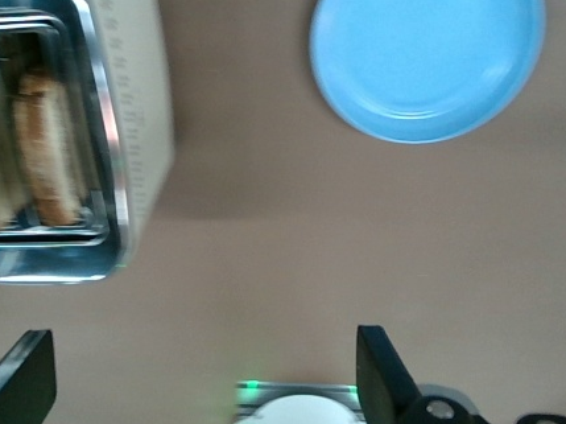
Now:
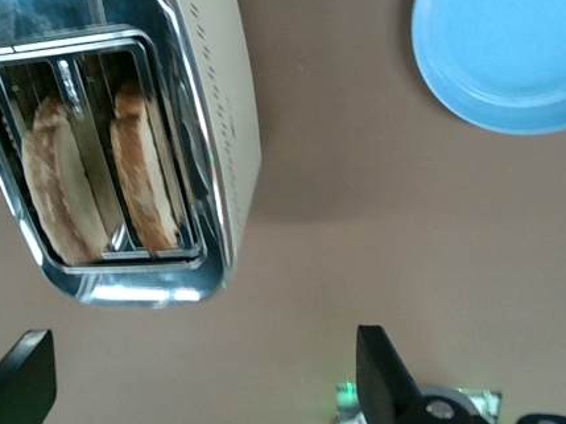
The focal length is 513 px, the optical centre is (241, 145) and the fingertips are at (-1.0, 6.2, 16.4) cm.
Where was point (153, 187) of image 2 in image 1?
[54, 161]
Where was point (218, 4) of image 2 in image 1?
[135, 2]
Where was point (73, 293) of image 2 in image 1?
out of view
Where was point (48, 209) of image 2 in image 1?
out of view
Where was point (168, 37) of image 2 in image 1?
[79, 25]
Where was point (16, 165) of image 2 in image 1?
out of view
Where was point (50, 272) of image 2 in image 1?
out of view
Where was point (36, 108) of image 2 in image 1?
out of view
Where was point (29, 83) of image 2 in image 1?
out of view
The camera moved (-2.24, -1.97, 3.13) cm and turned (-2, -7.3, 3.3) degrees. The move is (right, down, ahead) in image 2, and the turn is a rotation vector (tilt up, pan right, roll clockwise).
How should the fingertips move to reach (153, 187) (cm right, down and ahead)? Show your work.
Match in image 1: (54, 161)
Lens distortion: small
With the camera's turn undone = (54, 161) rotated by (2, 7.3, -3.3) degrees = (126, 151)
Disparity in y = 151 - 187 = -36 px
Pixels from centre = 151 - 145 = 6 px
Depth = (focal length * move down - pixels from centre * move ahead) / disparity = (513 * (-1.97) - 6 * 3.13) / (-36) = (-1010.61 - 18.78) / (-36) = -1029.39 / (-36) = 28.6 cm
Right of the camera = (x - centre x) * depth / focal length = (153 - 241) * 28.6 / 513 = -4.9 cm
Down from the camera = (y - centre y) * depth / focal length = (187 - 145) * 28.6 / 513 = 2.3 cm
Offset = (right, down, depth) - fingertips = (-4.9, 2.3, 28.6) - (-1.0, 6.2, 16.4) = (-3.9, -3.9, 12.2) cm
Between the fingers? no
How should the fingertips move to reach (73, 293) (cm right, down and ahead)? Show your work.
Match in image 1: out of view, so can't triangulate
Depth by eye: about 38.6 cm
Right of the camera: about -12.8 cm
Down from the camera: about 11.2 cm
Offset = (right, down, depth) - fingertips = (-12.8, 11.2, 38.6) - (-1.0, 6.2, 16.4) = (-11.8, 5.0, 22.2) cm
Between the fingers? no
